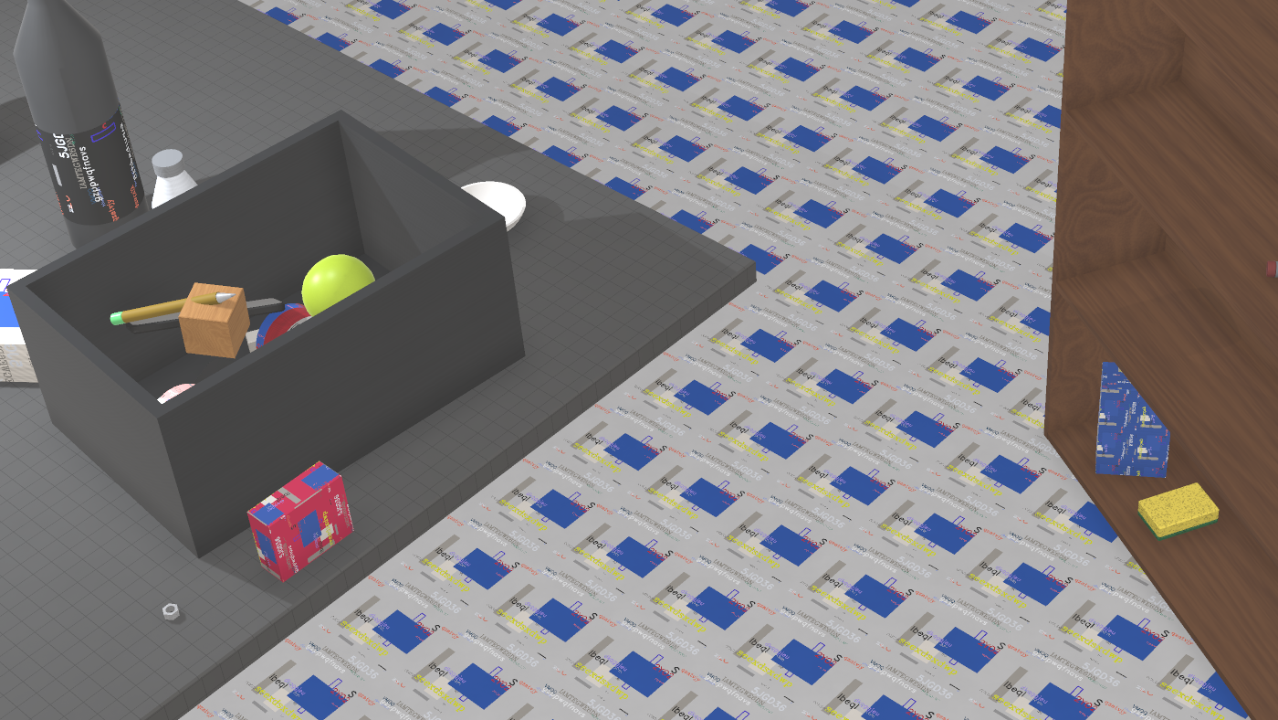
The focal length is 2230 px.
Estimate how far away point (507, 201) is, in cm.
234.6
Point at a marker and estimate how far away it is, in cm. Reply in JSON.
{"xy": [166, 308], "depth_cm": 203.8}
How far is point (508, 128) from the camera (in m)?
3.920
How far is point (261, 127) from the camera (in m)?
2.508
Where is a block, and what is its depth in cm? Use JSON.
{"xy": [214, 322], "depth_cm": 200.9}
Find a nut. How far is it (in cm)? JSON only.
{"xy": [171, 608], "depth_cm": 194.6}
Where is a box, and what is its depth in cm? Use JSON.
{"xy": [300, 521], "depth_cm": 194.6}
